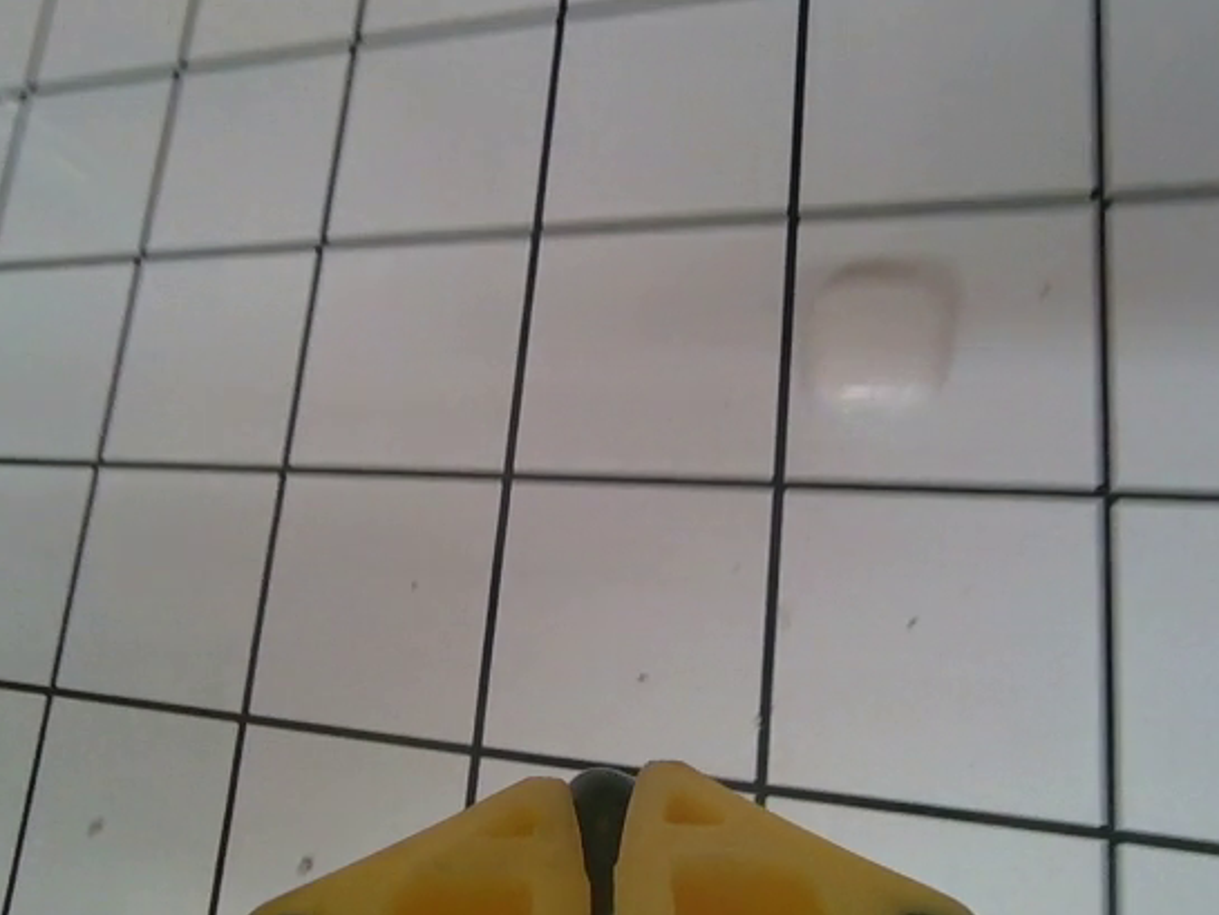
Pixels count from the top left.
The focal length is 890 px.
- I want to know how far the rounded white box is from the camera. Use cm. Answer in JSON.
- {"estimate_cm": 30.2}
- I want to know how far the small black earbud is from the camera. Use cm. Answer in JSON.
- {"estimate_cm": 8.2}
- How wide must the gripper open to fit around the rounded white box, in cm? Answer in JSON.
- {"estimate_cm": 4.8}
